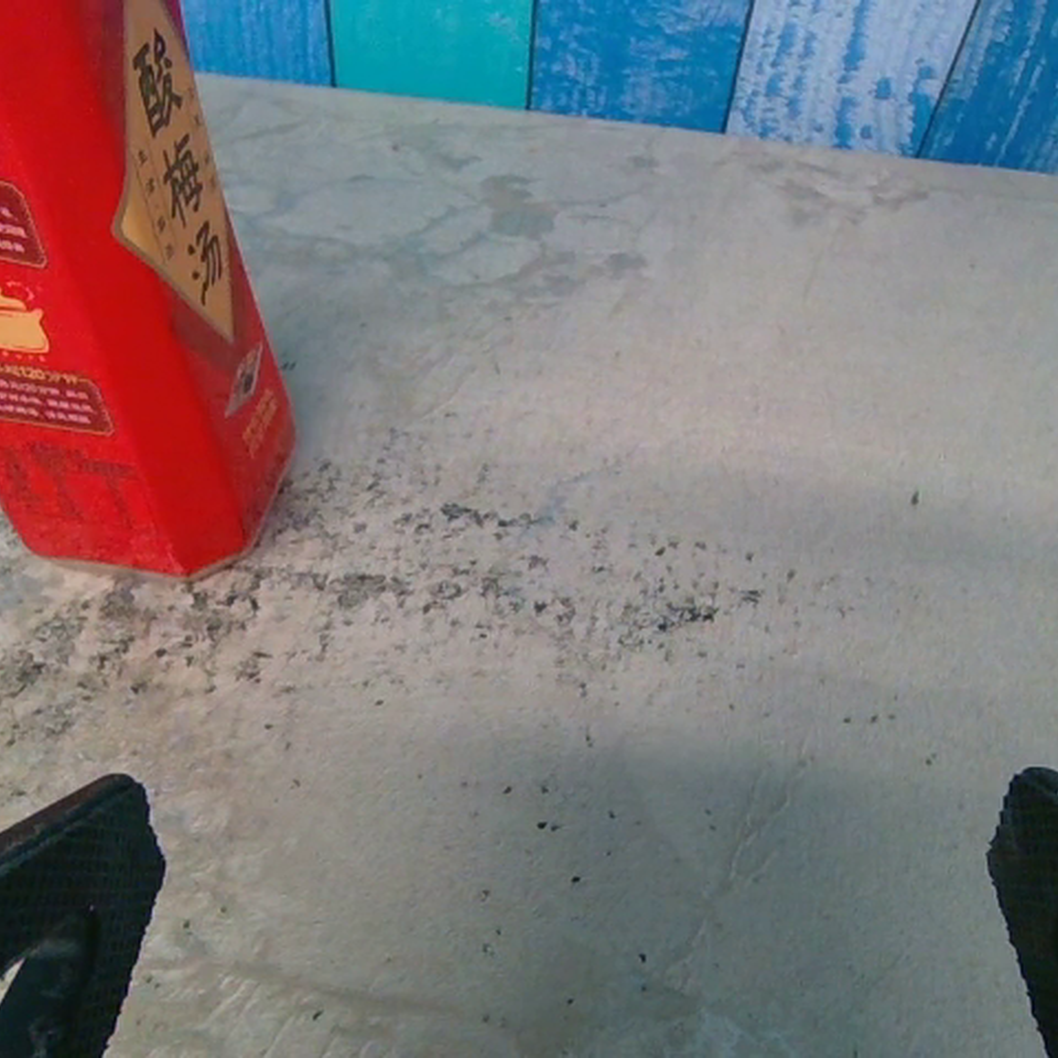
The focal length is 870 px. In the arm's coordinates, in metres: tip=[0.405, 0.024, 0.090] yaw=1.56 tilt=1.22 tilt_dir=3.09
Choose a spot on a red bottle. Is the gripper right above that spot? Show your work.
Red bottle: pixel (65, 274)
Going straight down, the gripper lands at: (528, 1007)
Gap right in the image ≈ -0.088 m
Gap up in the image ≈ 0.090 m
Image right, in the arm's axes = (cos(yaw), sin(yaw)) = (cos(1.56), sin(1.56)) = (0.011, 1.000)
Image up, in the arm's axes = (-sin(yaw), cos(yaw)) = (-1.000, 0.011)
Move = gap right * image right + gap up * image up = -0.088 * (0.011, 1.000) + 0.090 * (-1.000, 0.011) = (-0.091, -0.087) m
Goal = tip + move = (0.405, 0.024) + (-0.091, -0.087) = (0.314, -0.063) m
Length of the move = sqrt((-0.091)^2 + (-0.087)^2) = 0.126 m
Lined up (within 0.02 m)? 0.126 >= 0.02, so no
